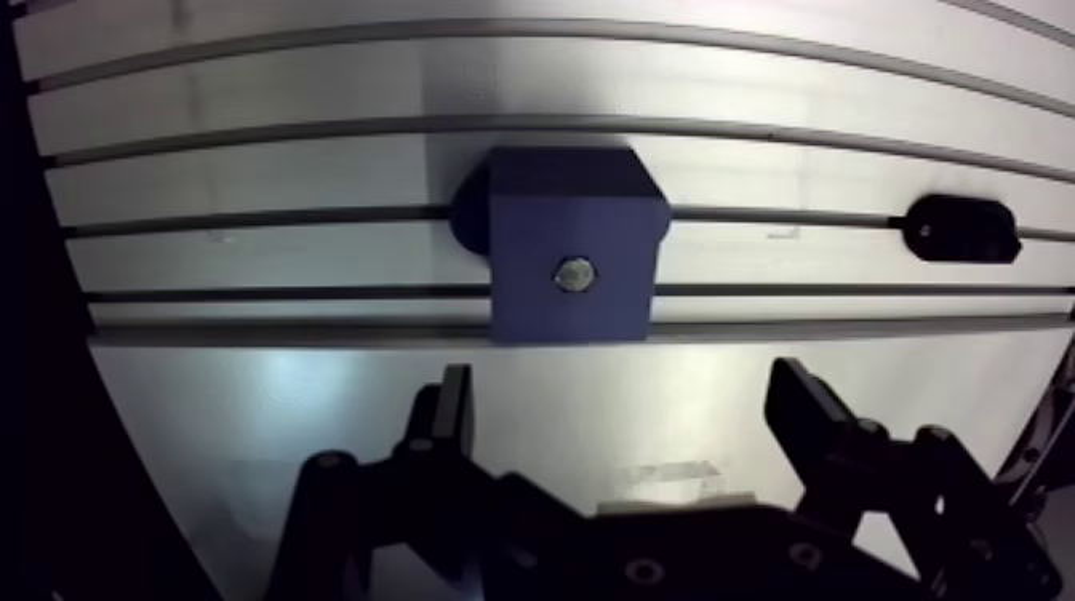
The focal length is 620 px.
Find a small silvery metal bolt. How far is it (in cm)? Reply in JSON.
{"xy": [576, 274], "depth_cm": 27.1}
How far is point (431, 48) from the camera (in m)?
0.280
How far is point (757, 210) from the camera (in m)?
0.338
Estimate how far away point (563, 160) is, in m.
0.289
